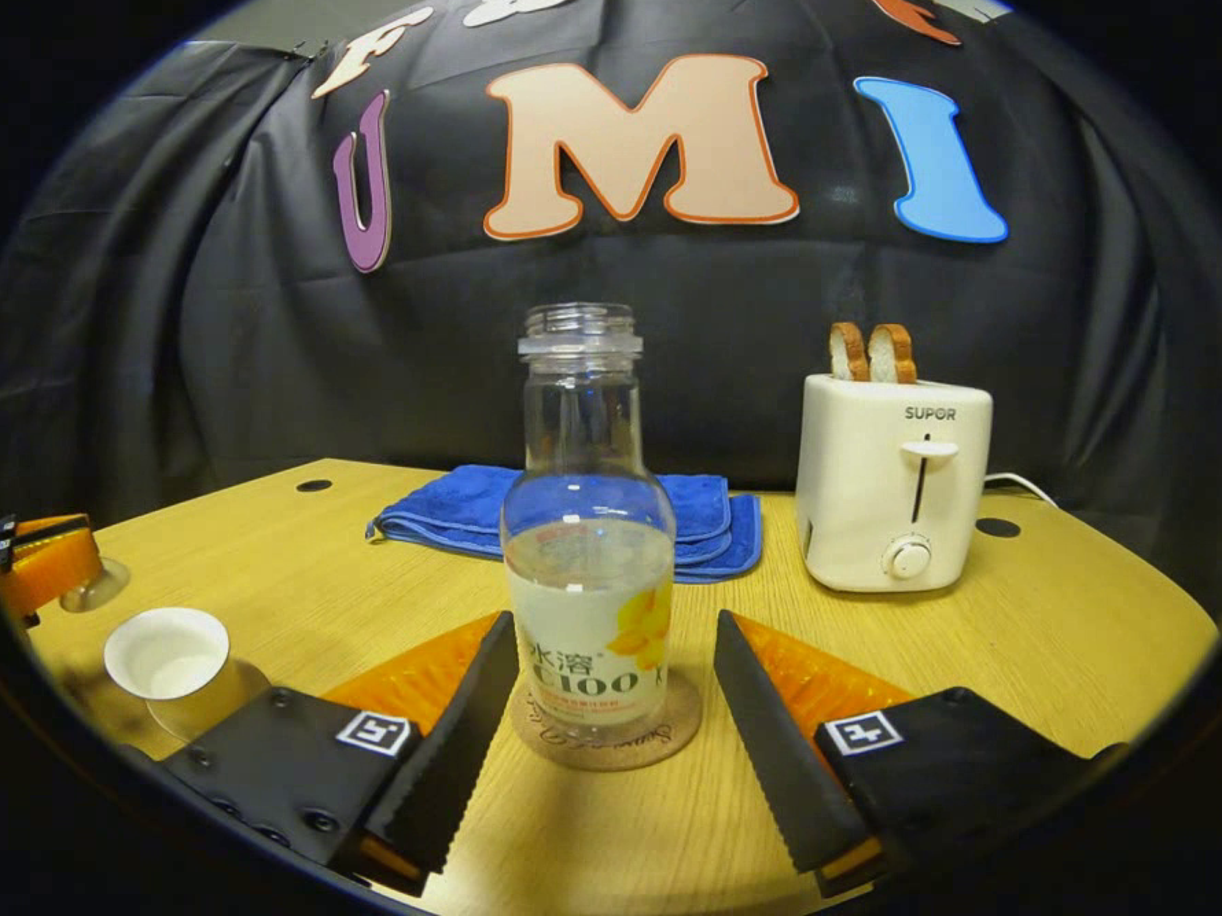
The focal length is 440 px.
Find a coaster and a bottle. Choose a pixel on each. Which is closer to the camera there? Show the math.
Coaster: pixel (656, 746), depth ≈ 14.3 cm
Bottle: pixel (589, 529), depth ≈ 12.1 cm
Comparison: 12.1 < 14.3
Answer: bottle
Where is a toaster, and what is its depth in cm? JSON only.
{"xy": [894, 437], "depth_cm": 23.5}
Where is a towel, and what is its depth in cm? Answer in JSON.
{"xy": [449, 512], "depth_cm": 39.4}
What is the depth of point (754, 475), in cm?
50.2
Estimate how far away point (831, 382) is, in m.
0.288
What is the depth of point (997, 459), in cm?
41.2
